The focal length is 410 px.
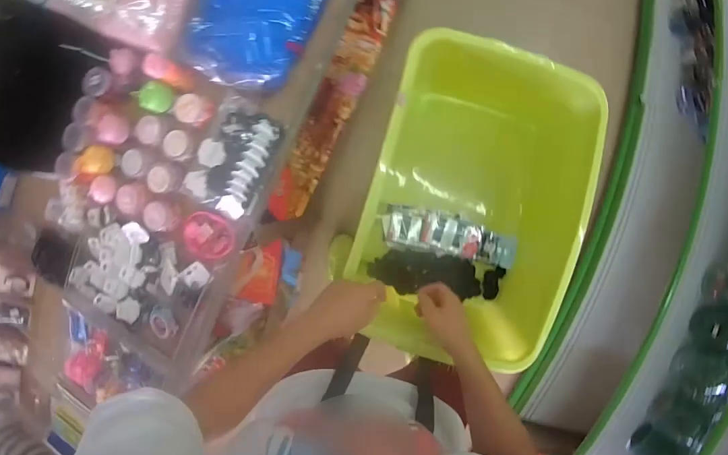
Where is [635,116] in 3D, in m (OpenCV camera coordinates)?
(1.018, -0.339, 1.235)

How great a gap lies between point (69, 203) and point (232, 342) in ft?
2.438

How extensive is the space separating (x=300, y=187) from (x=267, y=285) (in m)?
0.322

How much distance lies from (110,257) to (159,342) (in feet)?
0.634

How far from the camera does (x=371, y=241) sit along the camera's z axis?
959mm

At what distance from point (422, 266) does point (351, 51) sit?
69.4 cm

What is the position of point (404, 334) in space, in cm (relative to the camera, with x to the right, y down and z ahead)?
(7.5, 19.0, 71.1)

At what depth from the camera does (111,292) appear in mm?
696

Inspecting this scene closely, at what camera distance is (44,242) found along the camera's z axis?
0.687m

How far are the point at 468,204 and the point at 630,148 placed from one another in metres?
0.822

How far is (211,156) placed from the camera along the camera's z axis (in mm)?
681

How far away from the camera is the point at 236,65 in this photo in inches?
24.95

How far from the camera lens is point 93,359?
0.725 m

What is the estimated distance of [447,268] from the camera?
3.122 feet

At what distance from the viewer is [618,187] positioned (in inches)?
50.61

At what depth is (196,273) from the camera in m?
0.693

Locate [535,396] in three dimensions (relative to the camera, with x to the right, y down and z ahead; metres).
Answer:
(0.635, 0.629, 1.318)

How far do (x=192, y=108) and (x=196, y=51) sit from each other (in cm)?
10.4

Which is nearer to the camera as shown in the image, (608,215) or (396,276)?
(396,276)
